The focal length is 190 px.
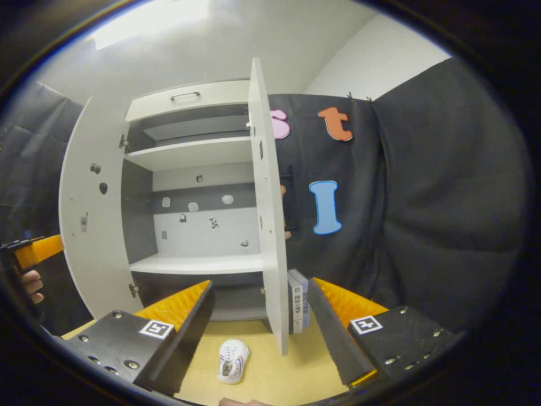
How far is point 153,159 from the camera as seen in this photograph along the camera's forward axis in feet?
1.932

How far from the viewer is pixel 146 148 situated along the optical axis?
0.633 metres

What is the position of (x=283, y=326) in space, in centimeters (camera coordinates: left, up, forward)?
(-3.0, -25.8, 26.0)

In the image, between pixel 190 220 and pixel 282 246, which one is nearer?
pixel 282 246

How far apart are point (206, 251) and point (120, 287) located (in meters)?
0.435

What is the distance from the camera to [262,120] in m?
0.305

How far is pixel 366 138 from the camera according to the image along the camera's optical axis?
0.957 meters

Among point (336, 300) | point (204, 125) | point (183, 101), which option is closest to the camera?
point (336, 300)

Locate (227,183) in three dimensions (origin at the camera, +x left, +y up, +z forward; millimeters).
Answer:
(189, 99, 782)

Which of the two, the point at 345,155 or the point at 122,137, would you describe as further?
the point at 345,155

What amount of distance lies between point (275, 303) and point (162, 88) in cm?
93.2

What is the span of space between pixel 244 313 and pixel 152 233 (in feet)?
1.839

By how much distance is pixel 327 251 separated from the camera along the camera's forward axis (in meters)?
0.935

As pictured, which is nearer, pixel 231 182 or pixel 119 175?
pixel 119 175

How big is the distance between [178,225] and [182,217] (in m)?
0.044

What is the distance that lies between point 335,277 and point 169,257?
89.3 cm

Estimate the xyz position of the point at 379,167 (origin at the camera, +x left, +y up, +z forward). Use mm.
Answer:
(-678, 249, 951)

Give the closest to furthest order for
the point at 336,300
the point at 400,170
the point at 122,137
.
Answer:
the point at 336,300 → the point at 122,137 → the point at 400,170

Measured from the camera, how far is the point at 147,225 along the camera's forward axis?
0.647 metres

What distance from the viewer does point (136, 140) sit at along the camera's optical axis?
54.5 centimetres

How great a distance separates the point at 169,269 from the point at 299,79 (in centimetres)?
266.2

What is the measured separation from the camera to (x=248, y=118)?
0.670 metres

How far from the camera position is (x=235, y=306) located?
0.541m
